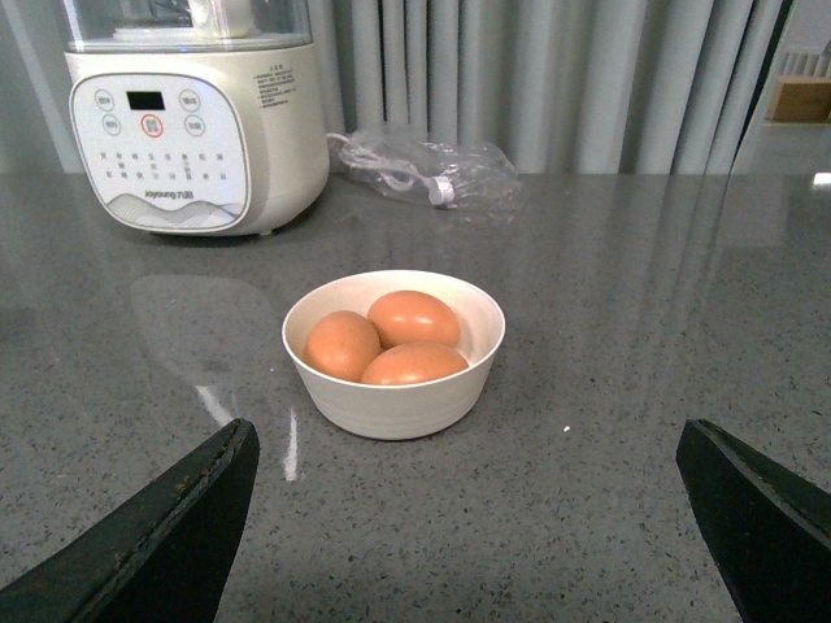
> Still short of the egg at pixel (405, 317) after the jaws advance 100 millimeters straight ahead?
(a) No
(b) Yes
b
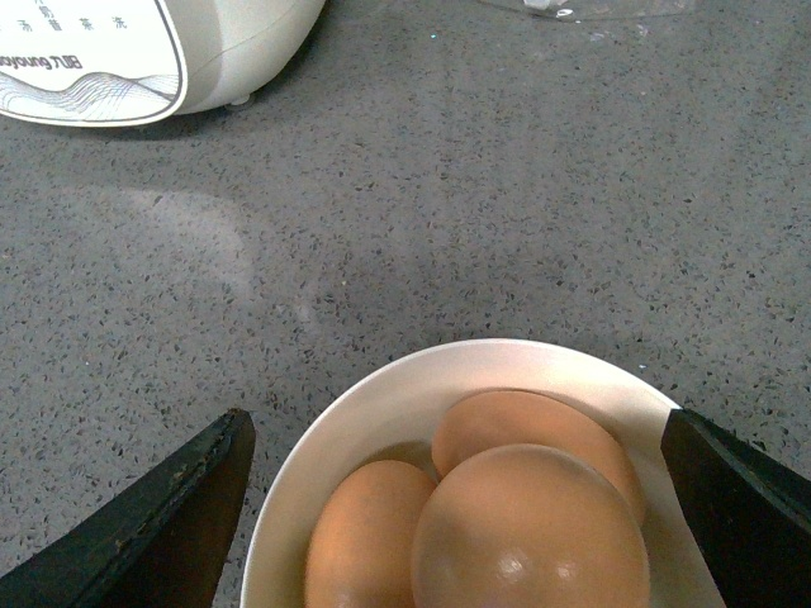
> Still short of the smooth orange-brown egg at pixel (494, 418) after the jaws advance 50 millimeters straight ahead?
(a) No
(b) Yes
a
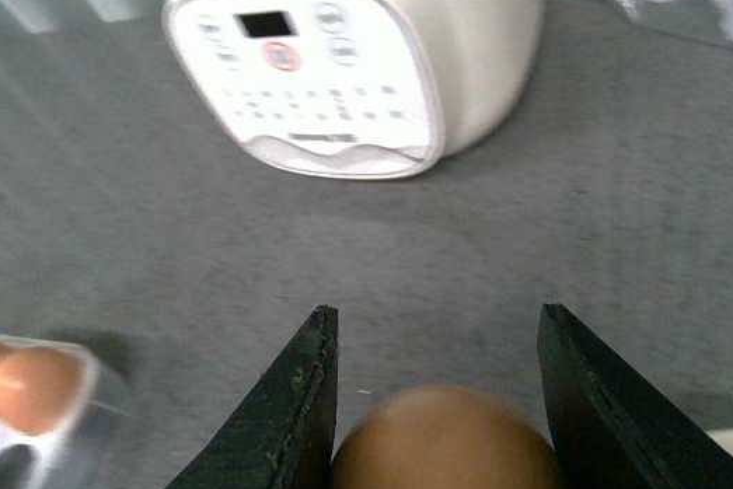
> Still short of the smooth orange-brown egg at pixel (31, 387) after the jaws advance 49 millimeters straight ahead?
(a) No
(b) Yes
b
